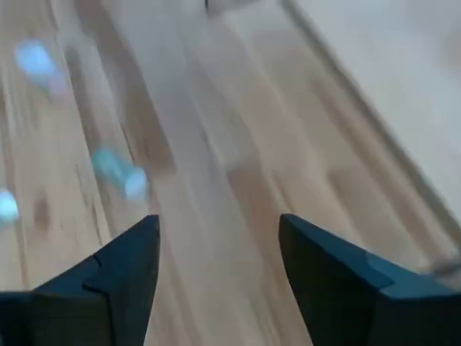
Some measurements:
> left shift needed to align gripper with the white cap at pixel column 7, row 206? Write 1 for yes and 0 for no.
1
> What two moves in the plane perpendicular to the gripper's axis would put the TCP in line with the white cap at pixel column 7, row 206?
left by 20.7 cm; down by 8.8 cm
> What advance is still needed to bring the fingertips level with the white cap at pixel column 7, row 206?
19.3 cm
